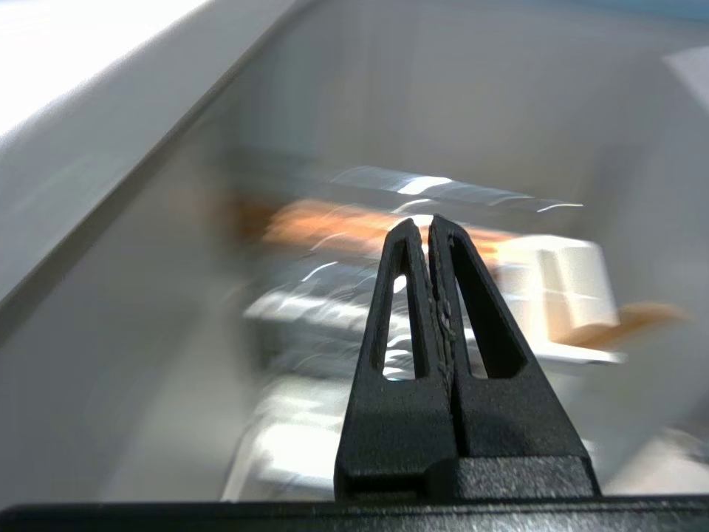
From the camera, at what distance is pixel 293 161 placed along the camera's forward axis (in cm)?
64.6

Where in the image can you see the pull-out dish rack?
[381, 222]

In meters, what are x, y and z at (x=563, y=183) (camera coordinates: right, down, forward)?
(0.290, -0.114, 0.651)

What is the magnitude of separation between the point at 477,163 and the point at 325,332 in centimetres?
31.8

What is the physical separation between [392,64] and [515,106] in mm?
161

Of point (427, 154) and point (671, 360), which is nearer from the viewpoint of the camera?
point (671, 360)

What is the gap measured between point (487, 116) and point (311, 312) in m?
0.333

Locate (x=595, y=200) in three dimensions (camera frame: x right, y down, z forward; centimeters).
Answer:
(34.0, -9.2, 65.7)

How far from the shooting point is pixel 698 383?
1.237 ft

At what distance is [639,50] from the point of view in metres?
0.518

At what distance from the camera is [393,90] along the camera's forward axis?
1.983 feet

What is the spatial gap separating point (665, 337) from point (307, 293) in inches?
14.11

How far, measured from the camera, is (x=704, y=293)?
384mm

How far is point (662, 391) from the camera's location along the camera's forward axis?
41.8 centimetres

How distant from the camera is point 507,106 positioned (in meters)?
0.592

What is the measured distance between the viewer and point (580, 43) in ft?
1.728
